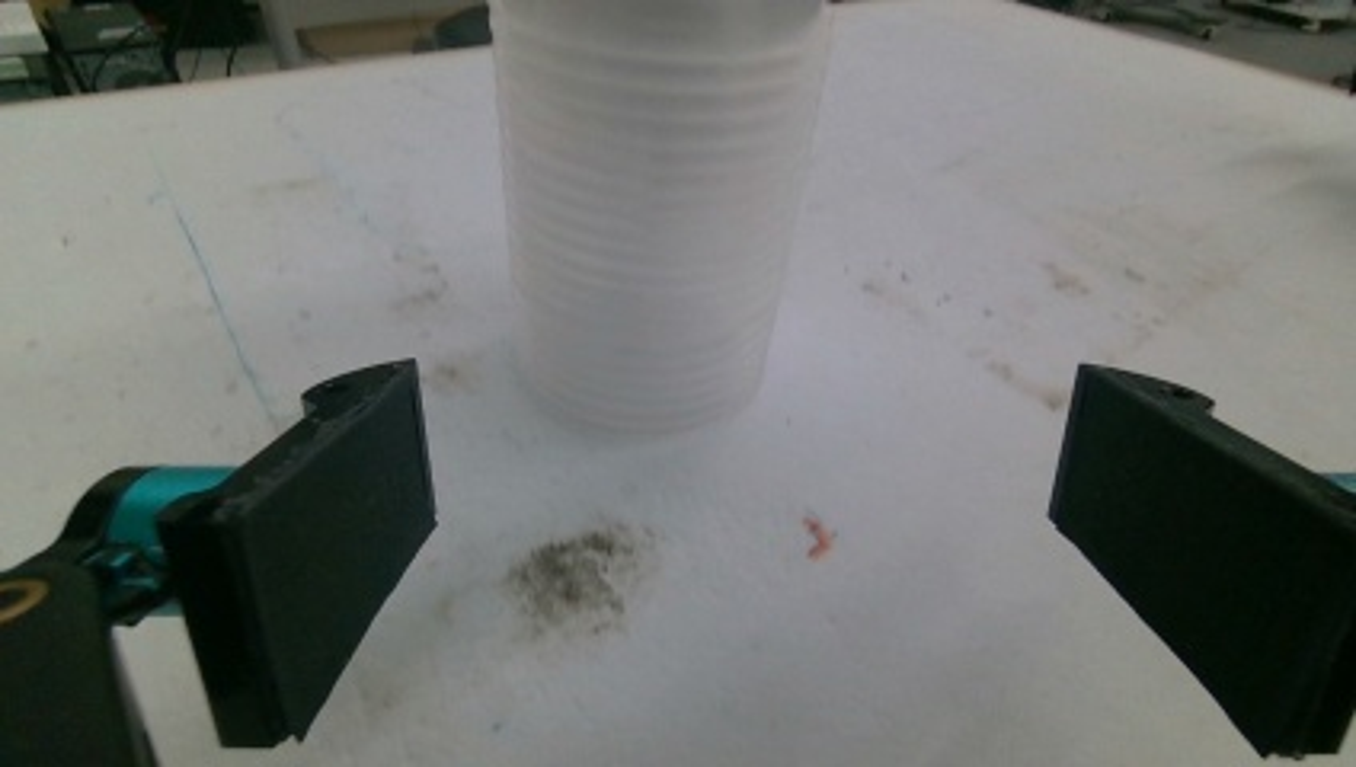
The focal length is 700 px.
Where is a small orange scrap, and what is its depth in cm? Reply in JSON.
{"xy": [820, 535], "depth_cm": 15.6}
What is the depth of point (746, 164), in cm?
13.7
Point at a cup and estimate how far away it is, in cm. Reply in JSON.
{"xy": [657, 87], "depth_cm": 12.3}
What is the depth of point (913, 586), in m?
0.15
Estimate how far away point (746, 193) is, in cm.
14.1
